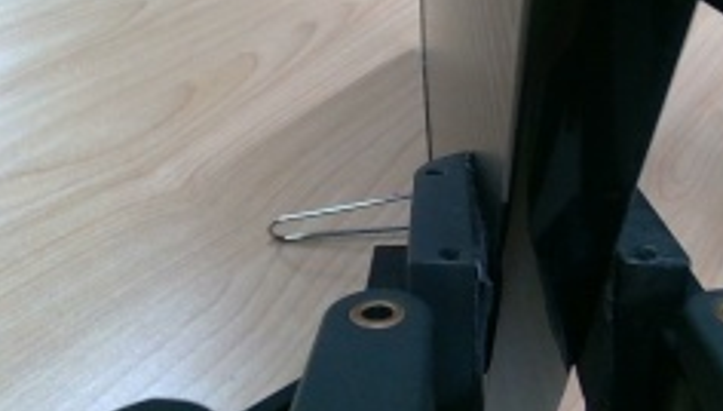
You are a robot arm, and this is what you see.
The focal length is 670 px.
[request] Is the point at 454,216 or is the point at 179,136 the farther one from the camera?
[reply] the point at 179,136
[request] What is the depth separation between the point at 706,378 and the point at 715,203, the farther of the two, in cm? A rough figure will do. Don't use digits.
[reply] thirty-two centimetres
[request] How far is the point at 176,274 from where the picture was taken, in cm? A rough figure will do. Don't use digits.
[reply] twenty-eight centimetres
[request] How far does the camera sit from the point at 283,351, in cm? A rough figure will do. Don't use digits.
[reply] twenty-six centimetres
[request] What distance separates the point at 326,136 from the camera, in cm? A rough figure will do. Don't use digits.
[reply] thirty-four centimetres
